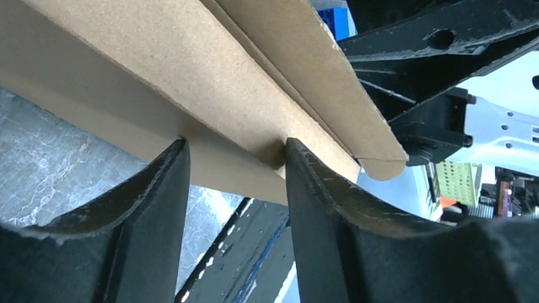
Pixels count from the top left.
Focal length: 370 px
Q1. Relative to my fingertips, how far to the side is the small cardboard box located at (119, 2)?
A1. 3.1 cm to the left

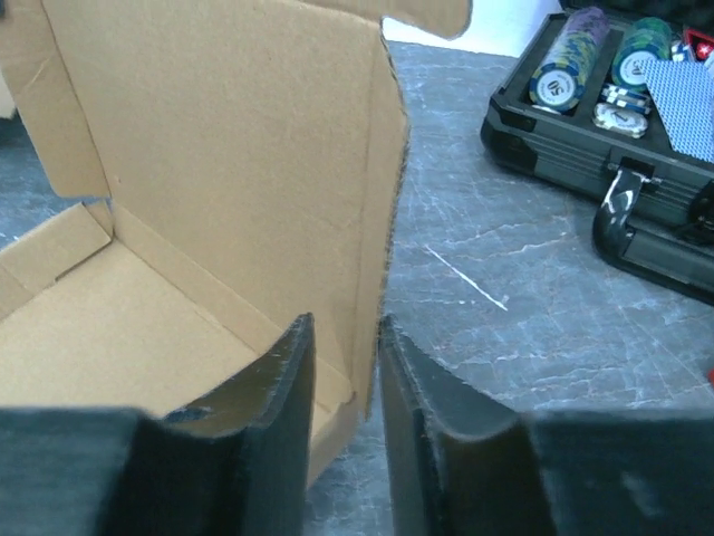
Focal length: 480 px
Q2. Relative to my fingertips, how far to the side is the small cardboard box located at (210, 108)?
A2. 4.6 cm to the left

